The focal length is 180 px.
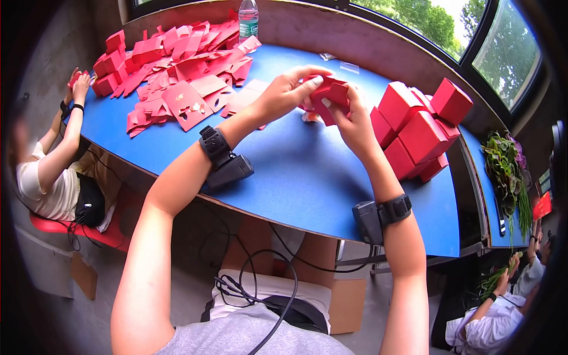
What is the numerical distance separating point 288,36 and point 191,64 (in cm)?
37.5

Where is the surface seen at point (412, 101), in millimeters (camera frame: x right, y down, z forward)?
(223, -119, 252)

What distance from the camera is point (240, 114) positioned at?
24.8 centimetres

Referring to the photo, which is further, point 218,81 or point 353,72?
point 353,72

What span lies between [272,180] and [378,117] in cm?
25.3

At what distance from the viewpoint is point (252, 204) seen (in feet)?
0.93

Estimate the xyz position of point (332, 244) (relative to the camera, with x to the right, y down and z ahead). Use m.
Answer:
(0.149, 0.248, 0.547)

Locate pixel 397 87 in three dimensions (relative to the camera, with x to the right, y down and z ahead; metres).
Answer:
(0.204, -0.150, 0.266)

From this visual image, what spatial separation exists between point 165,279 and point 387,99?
472 millimetres

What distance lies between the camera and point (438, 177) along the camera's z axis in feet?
1.16

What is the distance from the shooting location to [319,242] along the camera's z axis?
1.643ft

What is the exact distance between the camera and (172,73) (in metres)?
0.39

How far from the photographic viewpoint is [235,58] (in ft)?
1.43

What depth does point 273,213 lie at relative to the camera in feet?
0.91

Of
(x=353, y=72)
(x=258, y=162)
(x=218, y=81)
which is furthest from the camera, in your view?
(x=353, y=72)

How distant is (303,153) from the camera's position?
34.4 cm

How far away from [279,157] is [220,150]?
11.5cm

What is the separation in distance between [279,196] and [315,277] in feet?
1.10

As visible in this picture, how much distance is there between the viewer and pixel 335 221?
28.3cm

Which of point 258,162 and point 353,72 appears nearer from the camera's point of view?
point 258,162

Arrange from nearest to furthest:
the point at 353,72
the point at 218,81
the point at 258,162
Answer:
the point at 258,162 → the point at 218,81 → the point at 353,72

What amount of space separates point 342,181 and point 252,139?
0.19 metres
